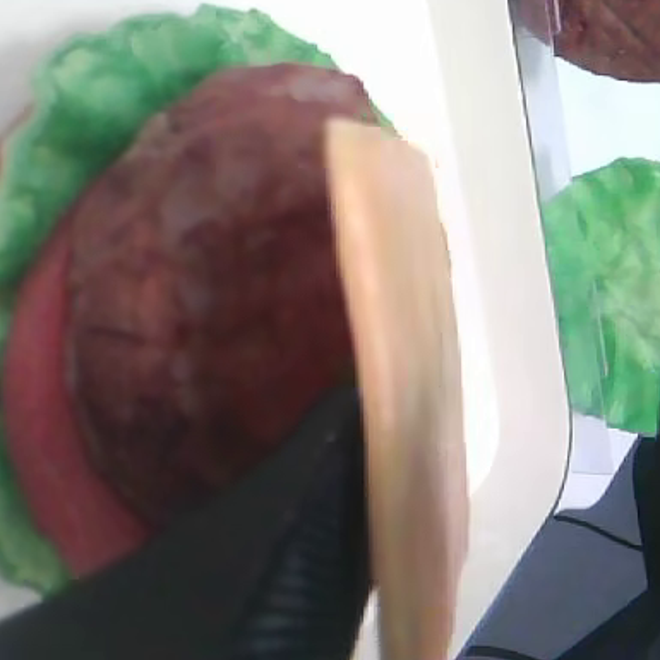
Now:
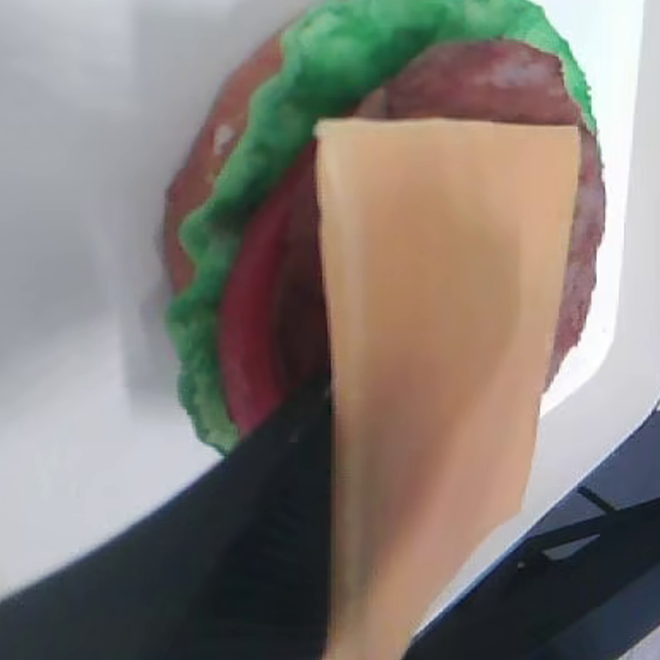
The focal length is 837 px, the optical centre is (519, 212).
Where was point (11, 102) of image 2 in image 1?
out of view
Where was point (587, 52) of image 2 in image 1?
[394, 124]
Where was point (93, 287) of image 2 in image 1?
out of view
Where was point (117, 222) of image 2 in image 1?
out of view
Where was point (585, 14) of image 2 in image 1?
[383, 85]
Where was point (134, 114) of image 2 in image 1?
out of view
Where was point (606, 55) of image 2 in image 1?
[415, 127]
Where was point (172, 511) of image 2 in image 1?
on the gripper
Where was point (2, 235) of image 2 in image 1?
out of view
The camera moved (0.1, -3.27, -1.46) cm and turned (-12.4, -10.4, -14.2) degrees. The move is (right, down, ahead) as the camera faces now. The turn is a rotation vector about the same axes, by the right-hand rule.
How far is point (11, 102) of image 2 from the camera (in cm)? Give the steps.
Match in image 1: out of view, so can't triangulate
Estimated depth ≈ 13.3 cm
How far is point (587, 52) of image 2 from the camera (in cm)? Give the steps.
Match in image 1: (394, 124)
Lens distortion: small
Without the rotation = (394, 124) rotated by (12.4, 10.4, 14.2) degrees = (593, -74)
Parallax in y = -74 − 52 = -126 px
Pixels from centre = -74 − 212 = -286 px
Depth = (focal length × move down − pixels from centre × move ahead) ÷ parallax = (837 × (-3.27) − (-286) × (-1.46)) ÷ (-126) = (-2736.99 − 417.56) ÷ (-126) = -3154.55 ÷ (-126) = 25.0 cm
